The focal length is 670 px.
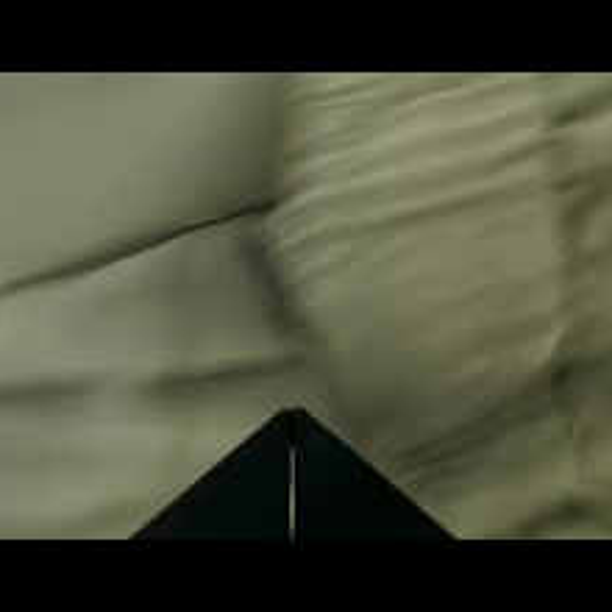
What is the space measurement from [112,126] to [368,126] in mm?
99

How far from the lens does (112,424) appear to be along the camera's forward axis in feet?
0.831

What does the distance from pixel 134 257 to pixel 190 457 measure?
0.265ft

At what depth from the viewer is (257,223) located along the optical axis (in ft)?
0.853

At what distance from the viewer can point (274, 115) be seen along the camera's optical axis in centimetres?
25.9

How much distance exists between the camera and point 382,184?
10.58 inches

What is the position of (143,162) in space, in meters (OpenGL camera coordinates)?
(-0.062, 0.054, -0.252)

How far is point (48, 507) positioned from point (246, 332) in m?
0.101

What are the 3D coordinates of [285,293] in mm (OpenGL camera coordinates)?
(-8, 5, -263)

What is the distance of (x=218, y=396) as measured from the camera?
26.0cm

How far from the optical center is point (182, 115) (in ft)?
0.831

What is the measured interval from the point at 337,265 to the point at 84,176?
0.103m

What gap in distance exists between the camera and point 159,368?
25.5 centimetres

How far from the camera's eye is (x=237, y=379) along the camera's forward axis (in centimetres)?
26.1

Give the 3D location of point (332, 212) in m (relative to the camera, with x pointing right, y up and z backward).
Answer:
(0.010, 0.037, -0.266)

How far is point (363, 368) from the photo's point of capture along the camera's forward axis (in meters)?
0.269

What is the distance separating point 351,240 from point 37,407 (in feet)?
0.449

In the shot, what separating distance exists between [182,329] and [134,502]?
2.76 inches
